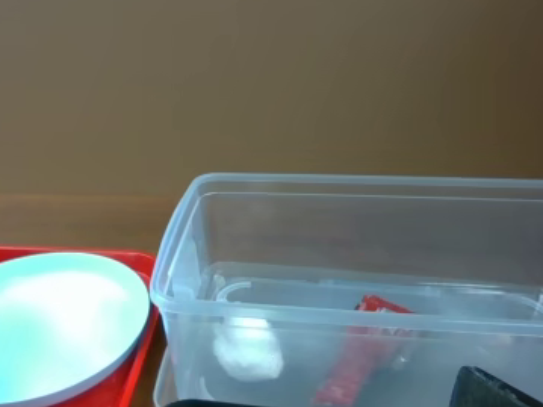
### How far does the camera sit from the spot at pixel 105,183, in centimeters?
about 61.3 cm

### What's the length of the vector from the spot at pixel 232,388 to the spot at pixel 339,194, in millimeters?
about 184 mm

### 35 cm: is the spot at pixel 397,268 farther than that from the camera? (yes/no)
yes

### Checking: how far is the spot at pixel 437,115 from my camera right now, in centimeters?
about 57.4 cm

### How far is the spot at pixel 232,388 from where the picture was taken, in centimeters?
about 29.4 cm

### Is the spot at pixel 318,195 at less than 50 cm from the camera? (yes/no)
yes

